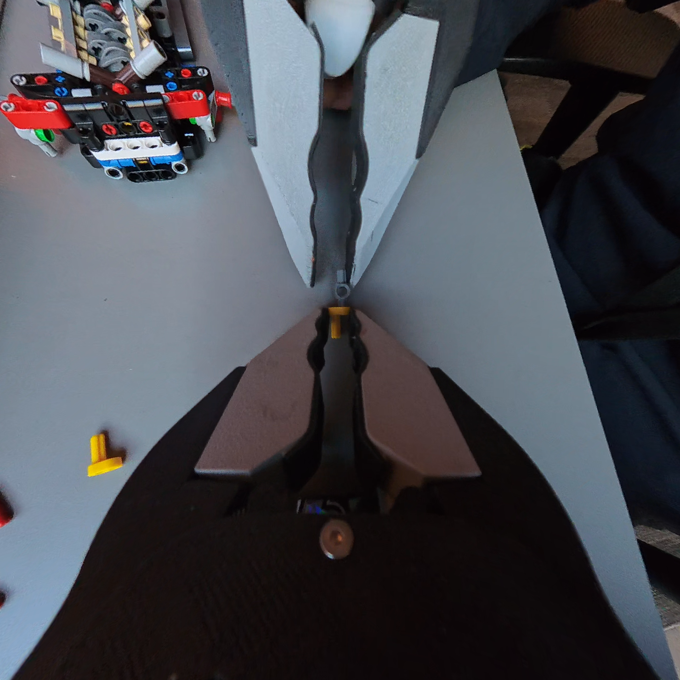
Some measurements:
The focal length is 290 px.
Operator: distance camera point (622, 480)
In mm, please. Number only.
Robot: 207
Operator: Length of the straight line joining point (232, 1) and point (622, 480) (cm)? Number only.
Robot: 33.9
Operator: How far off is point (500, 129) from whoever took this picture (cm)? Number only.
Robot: 20.6
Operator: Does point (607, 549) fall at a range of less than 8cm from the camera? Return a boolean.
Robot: false
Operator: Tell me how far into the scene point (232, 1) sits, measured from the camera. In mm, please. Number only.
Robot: 91
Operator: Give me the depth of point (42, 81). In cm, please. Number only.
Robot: 13.5
